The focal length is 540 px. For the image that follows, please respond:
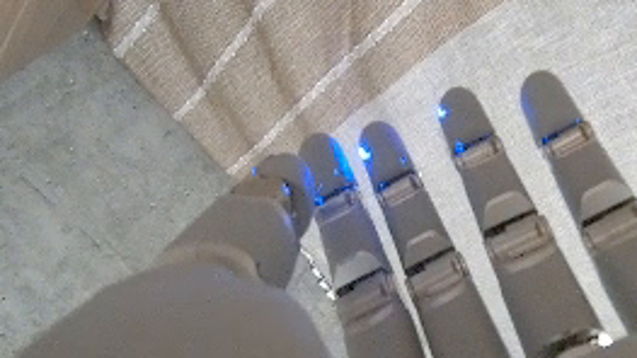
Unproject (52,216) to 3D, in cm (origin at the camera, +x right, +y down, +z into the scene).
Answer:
(-34.4, 5.3, 81.8)

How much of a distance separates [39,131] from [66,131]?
31 millimetres

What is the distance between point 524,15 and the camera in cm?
58.2

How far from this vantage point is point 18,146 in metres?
0.817

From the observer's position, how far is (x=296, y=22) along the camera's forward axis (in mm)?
744

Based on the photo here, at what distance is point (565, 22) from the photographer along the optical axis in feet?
1.846

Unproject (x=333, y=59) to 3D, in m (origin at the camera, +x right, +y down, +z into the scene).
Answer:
(0.027, -0.143, 0.750)

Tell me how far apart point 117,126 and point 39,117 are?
0.096 meters

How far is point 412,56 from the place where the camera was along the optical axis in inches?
26.88

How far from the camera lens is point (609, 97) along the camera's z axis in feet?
1.897

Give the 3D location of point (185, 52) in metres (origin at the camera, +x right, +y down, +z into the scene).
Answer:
(-0.183, -0.166, 0.883)

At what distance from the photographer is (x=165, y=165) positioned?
932 mm

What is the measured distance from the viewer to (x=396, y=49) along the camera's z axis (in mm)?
691

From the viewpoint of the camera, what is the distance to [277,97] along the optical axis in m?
0.851
